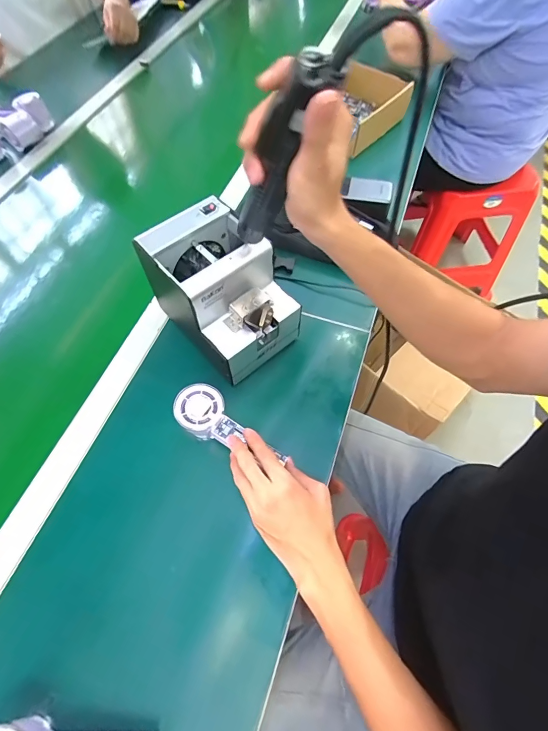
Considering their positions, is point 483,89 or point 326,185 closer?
point 326,185

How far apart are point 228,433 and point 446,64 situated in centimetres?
110.3

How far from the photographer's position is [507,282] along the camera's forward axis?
1.782 metres

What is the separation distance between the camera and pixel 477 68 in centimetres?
91.2

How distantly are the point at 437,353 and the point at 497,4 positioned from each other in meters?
0.909

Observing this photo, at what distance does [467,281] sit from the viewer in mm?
1460

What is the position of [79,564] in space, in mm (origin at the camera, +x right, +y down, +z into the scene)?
(-232, 238, 440)

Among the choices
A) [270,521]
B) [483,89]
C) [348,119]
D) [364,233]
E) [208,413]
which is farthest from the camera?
[483,89]

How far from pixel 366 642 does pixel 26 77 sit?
1.927 metres

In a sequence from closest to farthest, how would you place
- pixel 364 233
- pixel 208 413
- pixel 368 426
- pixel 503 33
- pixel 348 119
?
pixel 348 119 → pixel 364 233 → pixel 208 413 → pixel 368 426 → pixel 503 33

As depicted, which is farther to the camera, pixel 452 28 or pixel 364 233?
pixel 452 28

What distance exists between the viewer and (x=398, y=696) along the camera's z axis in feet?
1.031

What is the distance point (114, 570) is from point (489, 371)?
48.9 cm

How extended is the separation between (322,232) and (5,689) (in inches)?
20.84

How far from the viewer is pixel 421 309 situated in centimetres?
36.9

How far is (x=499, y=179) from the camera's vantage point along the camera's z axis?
3.587 feet

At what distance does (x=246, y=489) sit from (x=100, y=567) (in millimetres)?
215

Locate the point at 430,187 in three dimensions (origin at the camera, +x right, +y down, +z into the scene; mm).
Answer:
(496, -562, 1165)

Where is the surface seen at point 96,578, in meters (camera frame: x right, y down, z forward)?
(-0.210, 0.253, 0.438)

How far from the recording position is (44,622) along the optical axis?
0.391 meters

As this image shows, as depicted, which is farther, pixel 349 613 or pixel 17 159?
pixel 17 159

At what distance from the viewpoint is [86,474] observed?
19.67 inches

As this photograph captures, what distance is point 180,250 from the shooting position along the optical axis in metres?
0.475
